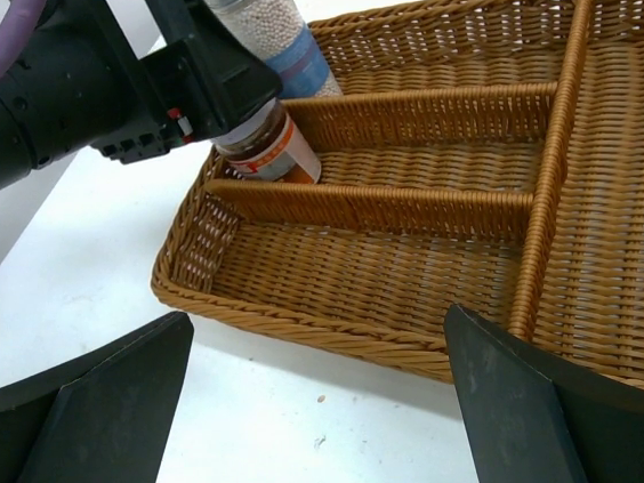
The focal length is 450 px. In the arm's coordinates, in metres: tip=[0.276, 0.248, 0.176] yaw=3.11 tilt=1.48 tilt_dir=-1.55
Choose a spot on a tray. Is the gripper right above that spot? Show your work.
Tray: at (448, 147)
Going straight down, the gripper lands at: (437, 425)
Error right in the picture ≈ 0.041 m
Error up in the picture ≈ 0.201 m
Picture right, in the arm's axes = (cos(yaw), sin(yaw)) = (cos(3.11), sin(3.11)) = (-1.000, 0.032)
Picture up, in the arm's axes = (-sin(yaw), cos(yaw)) = (-0.032, -1.000)
Move = error right · picture right + error up · picture up = 0.041 · (-1.000, 0.032) + 0.201 · (-0.032, -1.000) = (-0.047, -0.200) m
Goal = tip + move = (0.276, 0.248) + (-0.047, -0.200) = (0.229, 0.048) m
Length of the move = √((-0.047)² + (-0.200)²) = 0.205 m
Lined up (within 0.02 m)? 0.205 ≥ 0.02, so no
